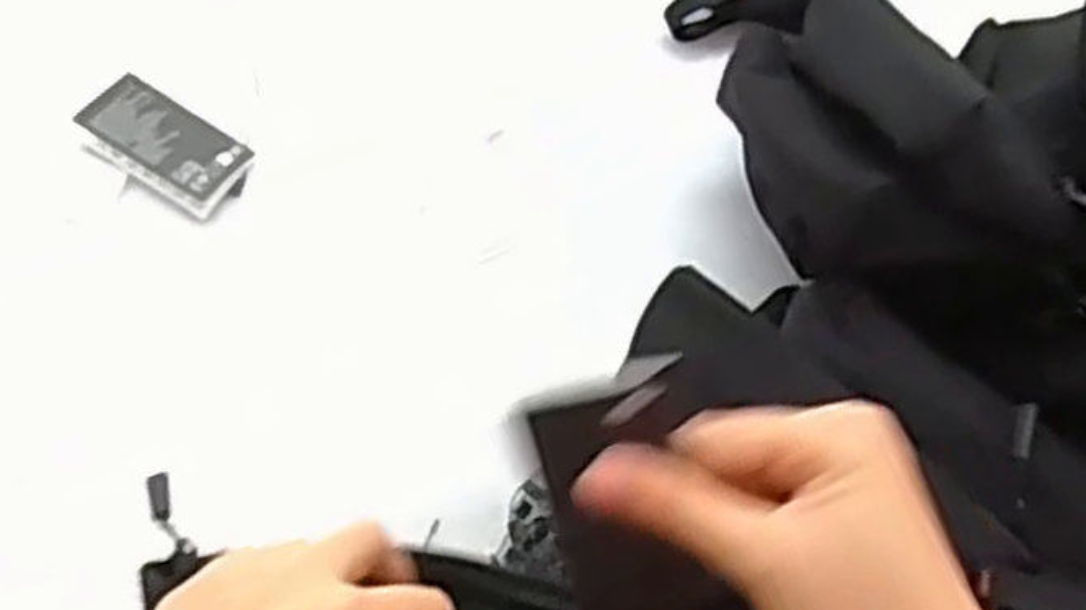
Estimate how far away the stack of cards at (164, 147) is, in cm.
66.0
